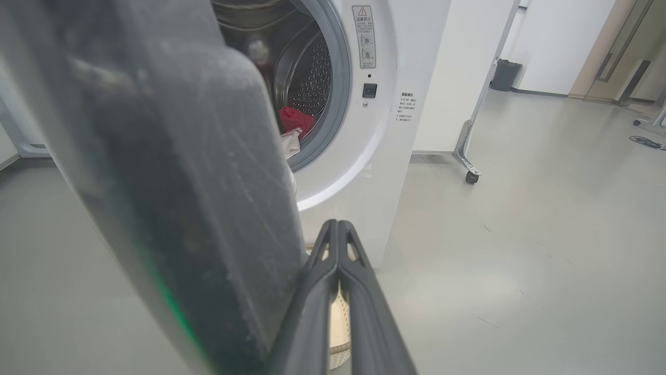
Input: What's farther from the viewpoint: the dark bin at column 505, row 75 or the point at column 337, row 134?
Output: The dark bin at column 505, row 75.
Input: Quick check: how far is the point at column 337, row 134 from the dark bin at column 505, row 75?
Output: Around 285.2 cm.
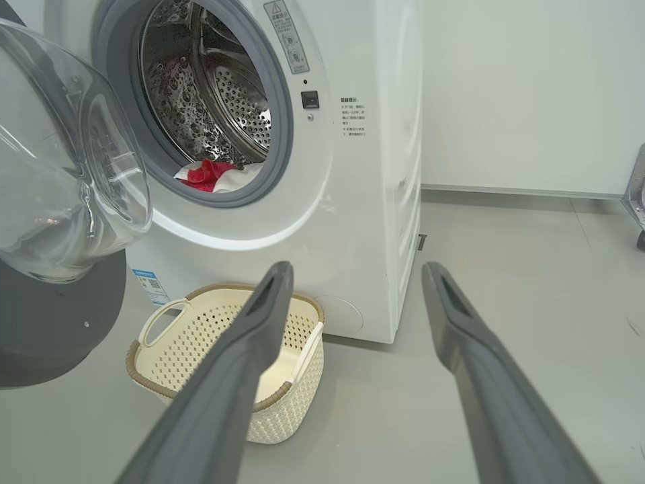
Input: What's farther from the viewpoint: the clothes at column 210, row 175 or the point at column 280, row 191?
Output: The clothes at column 210, row 175.
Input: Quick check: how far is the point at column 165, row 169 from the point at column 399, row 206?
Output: Around 41.1 cm.
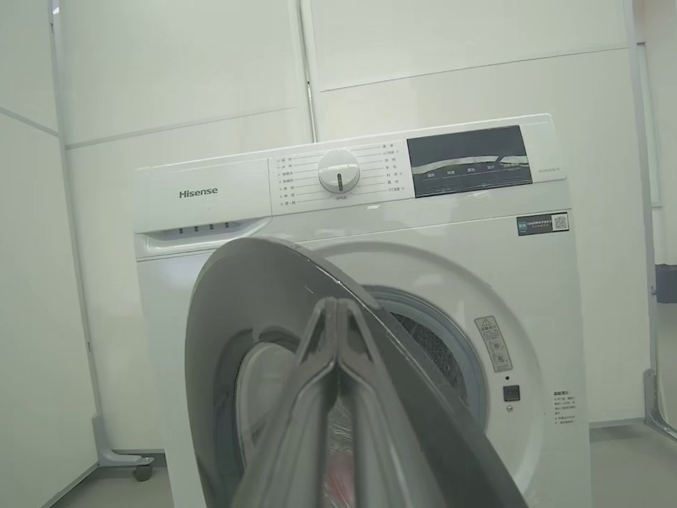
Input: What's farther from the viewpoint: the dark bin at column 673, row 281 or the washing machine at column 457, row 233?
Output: The dark bin.
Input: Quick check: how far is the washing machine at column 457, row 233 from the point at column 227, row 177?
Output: Around 29.7 cm.
